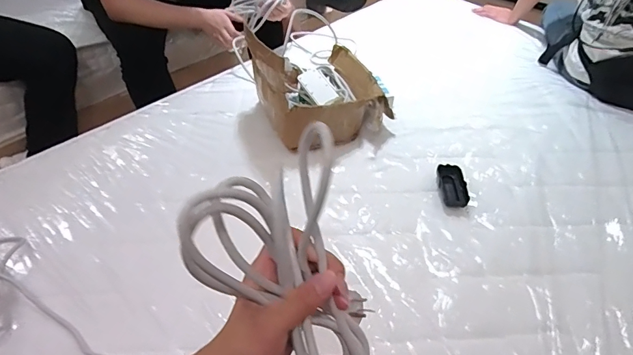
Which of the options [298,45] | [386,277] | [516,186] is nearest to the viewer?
[386,277]

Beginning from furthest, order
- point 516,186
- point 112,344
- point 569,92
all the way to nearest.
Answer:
point 569,92, point 516,186, point 112,344

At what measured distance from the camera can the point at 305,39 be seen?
1.33 metres

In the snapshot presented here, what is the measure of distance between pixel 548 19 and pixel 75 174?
1.59 meters

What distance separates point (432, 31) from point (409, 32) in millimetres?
88

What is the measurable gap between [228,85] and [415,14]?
0.80 metres

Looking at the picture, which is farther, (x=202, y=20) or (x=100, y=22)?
(x=100, y=22)

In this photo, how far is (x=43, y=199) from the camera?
0.87 metres

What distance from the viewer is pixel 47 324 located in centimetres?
63.8

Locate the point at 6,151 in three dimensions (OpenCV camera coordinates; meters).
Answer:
(-1.053, -0.087, 1.385)

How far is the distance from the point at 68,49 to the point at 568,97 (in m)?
1.57

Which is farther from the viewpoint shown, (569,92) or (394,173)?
(569,92)

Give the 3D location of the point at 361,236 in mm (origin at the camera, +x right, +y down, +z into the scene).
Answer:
(86, 115, 790)

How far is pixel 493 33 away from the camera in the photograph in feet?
4.67

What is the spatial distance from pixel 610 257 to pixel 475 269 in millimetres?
260

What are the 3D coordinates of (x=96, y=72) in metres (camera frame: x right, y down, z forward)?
(-0.790, -0.377, 1.462)

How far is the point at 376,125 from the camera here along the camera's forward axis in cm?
94.4

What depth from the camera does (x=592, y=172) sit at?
888 millimetres

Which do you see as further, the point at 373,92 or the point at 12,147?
the point at 12,147

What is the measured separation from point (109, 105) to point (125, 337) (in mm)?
1199

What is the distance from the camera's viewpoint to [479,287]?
2.270 ft

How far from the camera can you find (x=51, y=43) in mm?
1360

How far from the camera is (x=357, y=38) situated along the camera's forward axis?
132.5cm
